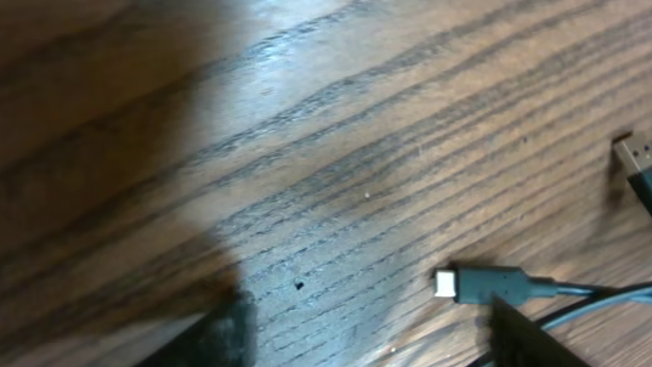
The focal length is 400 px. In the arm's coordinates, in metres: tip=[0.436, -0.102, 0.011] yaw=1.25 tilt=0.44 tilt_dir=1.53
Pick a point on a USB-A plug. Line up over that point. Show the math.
USB-A plug: pixel (651, 175)
Spot straight below the gripper: (342, 274)
Error right in the image: about 0.114 m
Error up in the image: about 0.017 m
Image right, in the arm's axes = (cos(yaw), sin(yaw)) = (cos(1.25), sin(1.25)) = (0.315, 0.949)
Image up, in the arm's axes = (-sin(yaw), cos(yaw)) = (-0.949, 0.315)
Move = error right * image right + error up * image up = 0.114 * (0.315, 0.949) + 0.017 * (-0.949, 0.315) = (0.020, 0.114) m
Target = tip + move = (0.436, -0.102) + (0.020, 0.114) = (0.456, 0.012) m
Length of the move = sqrt(0.020^2 + 0.114^2) = 0.116 m
Lined up before the move (within 0.02 m)? 0.116 >= 0.02, so no
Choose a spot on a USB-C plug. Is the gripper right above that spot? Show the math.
USB-C plug: pixel (481, 282)
Spot straight below the gripper: (342, 274)
Error right in the image: about 0.047 m
Error up in the image: about -0.014 m
Image right, in the arm's axes = (cos(yaw), sin(yaw)) = (cos(1.25), sin(1.25)) = (0.315, 0.949)
Image up, in the arm's axes = (-sin(yaw), cos(yaw)) = (-0.949, 0.315)
Move = error right * image right + error up * image up = 0.047 * (0.315, 0.949) + (-0.014) * (-0.949, 0.315) = (0.028, 0.040) m
Target = tip + move = (0.436, -0.102) + (0.028, 0.040) = (0.464, -0.062) m
Length of the move = sqrt(0.028^2 + 0.040^2) = 0.049 m
Lined up (within 0.02 m)? 0.049 >= 0.02, so no
